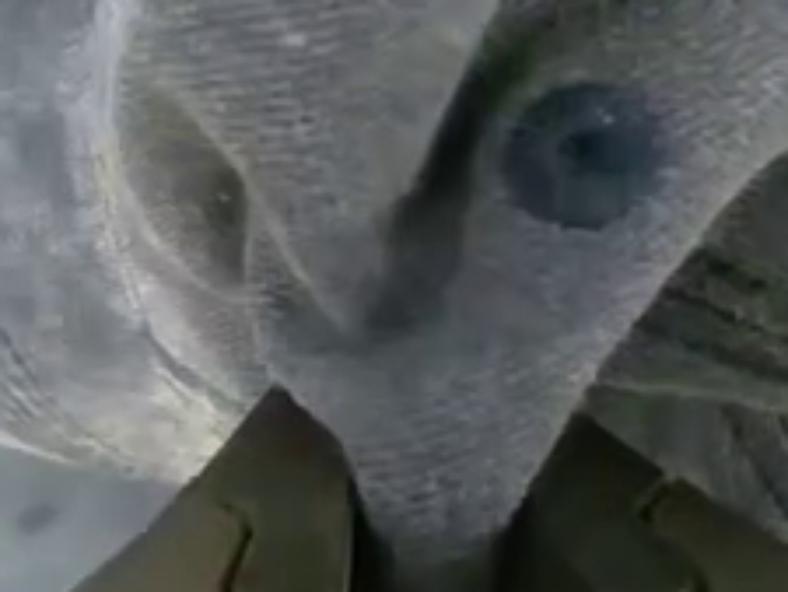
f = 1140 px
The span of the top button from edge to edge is 0.01 meters.
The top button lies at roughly 0.08 meters from the camera.
